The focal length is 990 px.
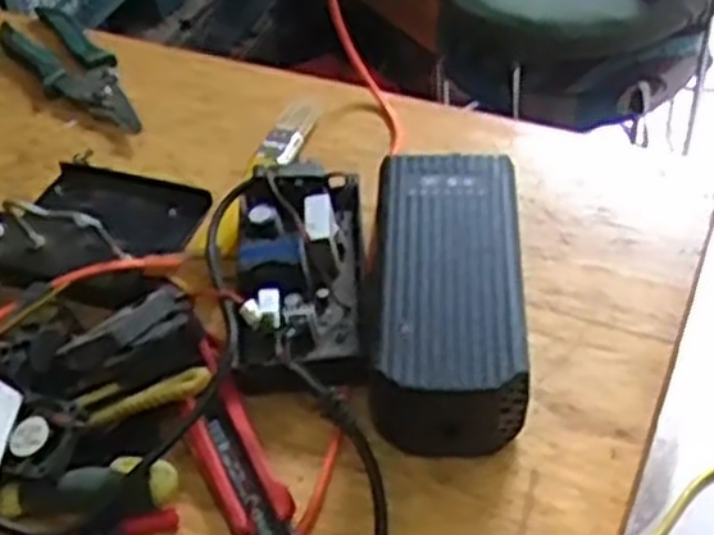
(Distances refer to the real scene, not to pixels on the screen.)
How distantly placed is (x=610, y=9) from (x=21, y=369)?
2.175ft

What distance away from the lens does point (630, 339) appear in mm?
520

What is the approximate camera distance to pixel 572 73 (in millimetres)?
981

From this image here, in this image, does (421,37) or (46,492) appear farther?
(421,37)

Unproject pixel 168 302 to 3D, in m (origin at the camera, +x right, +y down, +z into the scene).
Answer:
(-0.098, 0.018, 0.518)

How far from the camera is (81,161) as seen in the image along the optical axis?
2.096ft

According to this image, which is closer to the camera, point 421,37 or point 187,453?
point 187,453

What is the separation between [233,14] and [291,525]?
0.999m

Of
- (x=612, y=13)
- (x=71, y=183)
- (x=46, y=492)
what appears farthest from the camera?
(x=612, y=13)

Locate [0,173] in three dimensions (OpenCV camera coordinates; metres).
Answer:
(-0.234, -0.062, 0.656)

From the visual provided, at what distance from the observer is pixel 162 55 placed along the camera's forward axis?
716 millimetres

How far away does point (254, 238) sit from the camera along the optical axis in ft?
1.755

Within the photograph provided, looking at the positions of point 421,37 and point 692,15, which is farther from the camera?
point 421,37

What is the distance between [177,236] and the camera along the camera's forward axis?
596 mm

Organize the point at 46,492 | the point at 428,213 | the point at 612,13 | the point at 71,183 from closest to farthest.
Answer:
1. the point at 46,492
2. the point at 428,213
3. the point at 71,183
4. the point at 612,13

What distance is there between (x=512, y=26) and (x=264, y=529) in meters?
0.634

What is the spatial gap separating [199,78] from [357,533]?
1.221 ft

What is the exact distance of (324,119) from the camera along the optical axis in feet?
2.124

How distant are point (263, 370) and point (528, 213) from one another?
0.188 meters

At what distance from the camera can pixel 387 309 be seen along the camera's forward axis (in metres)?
0.471

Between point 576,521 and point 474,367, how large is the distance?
87 mm

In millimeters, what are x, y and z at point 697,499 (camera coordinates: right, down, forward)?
(352, 240, 1023)

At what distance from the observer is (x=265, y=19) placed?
1356 millimetres
